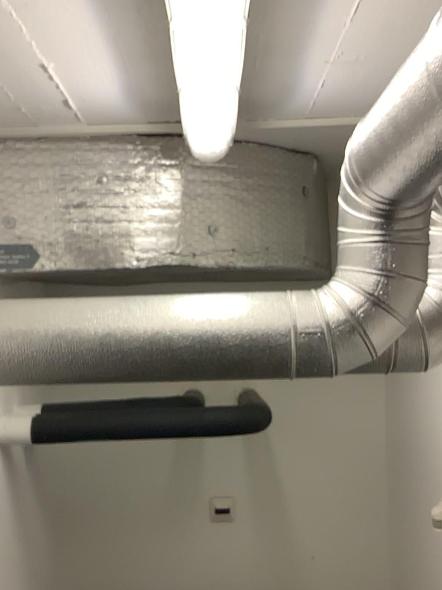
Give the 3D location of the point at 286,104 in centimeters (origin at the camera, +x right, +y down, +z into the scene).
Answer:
(14, -42, 189)

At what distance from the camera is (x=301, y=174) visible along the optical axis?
2.41 metres

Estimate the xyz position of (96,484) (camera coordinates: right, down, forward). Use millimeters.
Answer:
(-441, 670, 2904)

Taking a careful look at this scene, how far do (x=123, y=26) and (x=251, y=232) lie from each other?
0.96 m

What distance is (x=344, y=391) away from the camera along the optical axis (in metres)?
2.94

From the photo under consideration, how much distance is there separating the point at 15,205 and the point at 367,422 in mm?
1492

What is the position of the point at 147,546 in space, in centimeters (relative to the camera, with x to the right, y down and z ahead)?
(-26, 90, 292)

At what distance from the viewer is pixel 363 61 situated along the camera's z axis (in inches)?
62.8

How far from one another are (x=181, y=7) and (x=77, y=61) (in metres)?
0.57

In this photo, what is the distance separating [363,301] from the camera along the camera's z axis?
1329 millimetres

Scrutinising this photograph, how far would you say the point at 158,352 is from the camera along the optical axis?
1.33 metres

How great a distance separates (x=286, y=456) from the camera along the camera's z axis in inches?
116

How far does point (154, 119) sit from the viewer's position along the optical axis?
6.58 feet

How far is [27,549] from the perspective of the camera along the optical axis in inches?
98.8

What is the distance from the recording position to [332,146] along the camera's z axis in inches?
93.3
